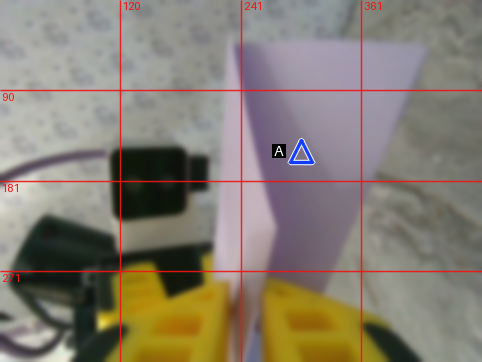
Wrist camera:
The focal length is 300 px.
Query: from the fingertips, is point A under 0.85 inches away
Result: no
